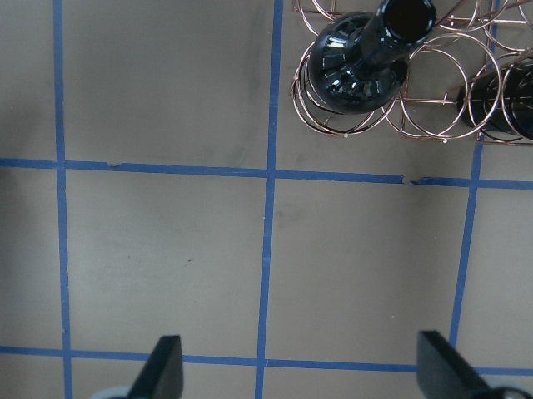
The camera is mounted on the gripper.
sideways and up-down gripper shift to the basket near 434,115 - 175 mm right / 127 mm up
fingertips to the basket near 434,115 along approach axis - 288 mm
